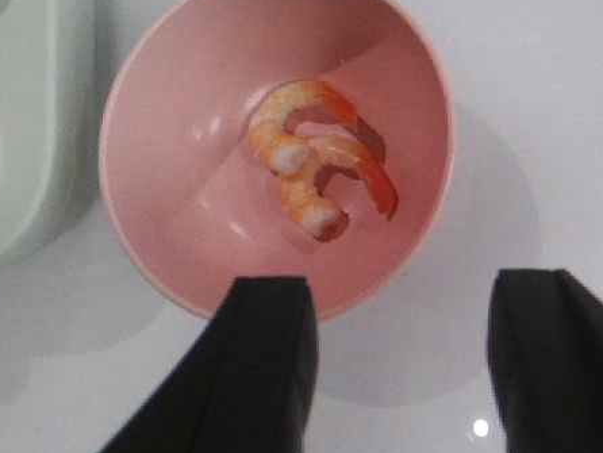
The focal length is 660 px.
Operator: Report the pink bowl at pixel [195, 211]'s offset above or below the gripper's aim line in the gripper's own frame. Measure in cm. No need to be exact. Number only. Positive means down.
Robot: 5
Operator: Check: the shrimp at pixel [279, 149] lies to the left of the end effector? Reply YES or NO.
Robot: YES
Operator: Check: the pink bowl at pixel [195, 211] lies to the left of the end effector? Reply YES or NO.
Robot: YES
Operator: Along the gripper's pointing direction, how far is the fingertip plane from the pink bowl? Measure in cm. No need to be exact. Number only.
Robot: 15
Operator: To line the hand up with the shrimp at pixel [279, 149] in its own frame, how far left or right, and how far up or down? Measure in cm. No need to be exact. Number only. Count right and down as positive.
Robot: -5, 3
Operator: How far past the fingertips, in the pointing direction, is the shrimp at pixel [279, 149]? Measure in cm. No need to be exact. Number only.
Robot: 16
